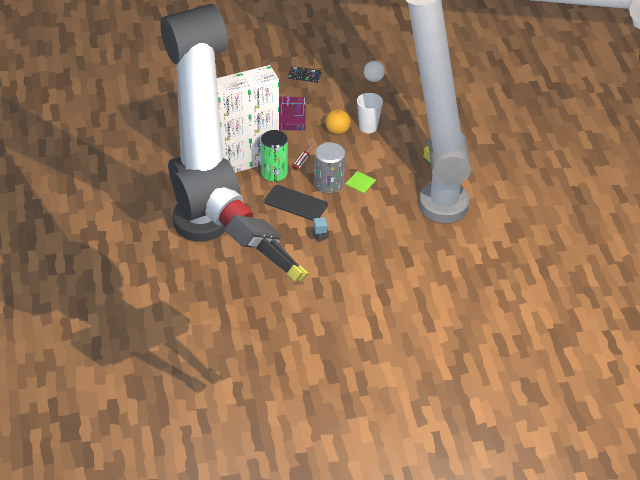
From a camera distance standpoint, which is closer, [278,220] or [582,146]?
[278,220]

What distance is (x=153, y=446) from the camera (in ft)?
9.379

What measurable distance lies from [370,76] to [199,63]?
3.032 ft

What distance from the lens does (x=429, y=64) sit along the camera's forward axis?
9.892 ft

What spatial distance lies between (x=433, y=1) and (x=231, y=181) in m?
0.572

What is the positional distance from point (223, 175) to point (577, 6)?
160.2 centimetres

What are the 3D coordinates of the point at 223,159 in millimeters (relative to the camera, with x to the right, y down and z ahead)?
(-201, -168, 2844)

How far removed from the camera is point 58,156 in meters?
3.478

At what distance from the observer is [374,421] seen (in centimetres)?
291.7

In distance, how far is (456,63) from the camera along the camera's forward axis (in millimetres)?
3779

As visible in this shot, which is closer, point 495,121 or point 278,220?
point 278,220

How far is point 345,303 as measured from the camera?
315.0 centimetres

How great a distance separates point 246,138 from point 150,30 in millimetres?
650

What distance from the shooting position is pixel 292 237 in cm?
329.5

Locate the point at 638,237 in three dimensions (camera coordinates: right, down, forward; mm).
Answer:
(775, -6, 3321)

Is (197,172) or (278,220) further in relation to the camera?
(278,220)

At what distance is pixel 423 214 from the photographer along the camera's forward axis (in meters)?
3.354

